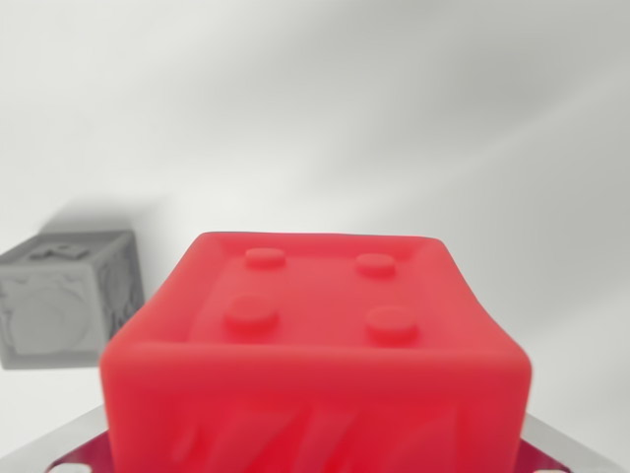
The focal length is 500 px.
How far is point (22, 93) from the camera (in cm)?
25.6
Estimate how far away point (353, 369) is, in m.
0.066
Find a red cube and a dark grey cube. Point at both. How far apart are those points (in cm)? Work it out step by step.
Red cube: pixel (285, 354), depth ≈ 6.6 cm
Dark grey cube: pixel (71, 286), depth ≈ 23.4 cm
Offset in the image plane ≈ 11.3 cm
Depth offset = 23.4 − 6.6 = 16.8 cm
Total distance = √(offset in the image plane² + depth offset²) = √(11.3² + 16.8²) = 20.2 cm
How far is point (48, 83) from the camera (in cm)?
25.5
